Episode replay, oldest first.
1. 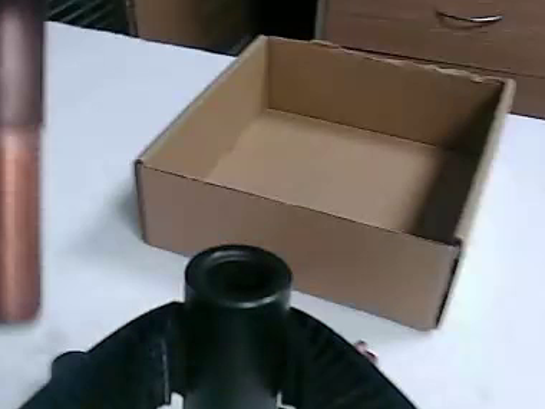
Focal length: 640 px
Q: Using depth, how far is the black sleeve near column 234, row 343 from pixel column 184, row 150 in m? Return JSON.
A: {"estimate_m": 0.225}
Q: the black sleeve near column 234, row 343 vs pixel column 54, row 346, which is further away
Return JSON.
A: {"estimate": "pixel column 54, row 346"}
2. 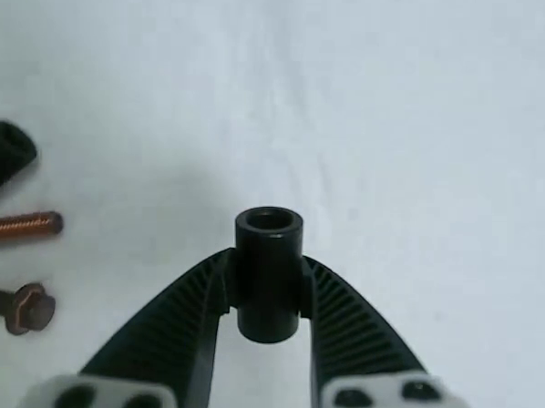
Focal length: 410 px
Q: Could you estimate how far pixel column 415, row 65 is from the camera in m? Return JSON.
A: {"estimate_m": 0.153}
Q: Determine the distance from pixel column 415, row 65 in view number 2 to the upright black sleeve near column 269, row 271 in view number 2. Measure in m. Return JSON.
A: {"estimate_m": 0.095}
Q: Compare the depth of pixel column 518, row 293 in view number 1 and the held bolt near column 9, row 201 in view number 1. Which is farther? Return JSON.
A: {"estimate": "pixel column 518, row 293 in view number 1"}
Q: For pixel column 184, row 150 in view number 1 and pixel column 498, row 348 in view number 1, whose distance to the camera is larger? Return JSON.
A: {"estimate": "pixel column 184, row 150 in view number 1"}
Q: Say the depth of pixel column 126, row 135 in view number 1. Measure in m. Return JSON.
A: {"estimate_m": 0.412}
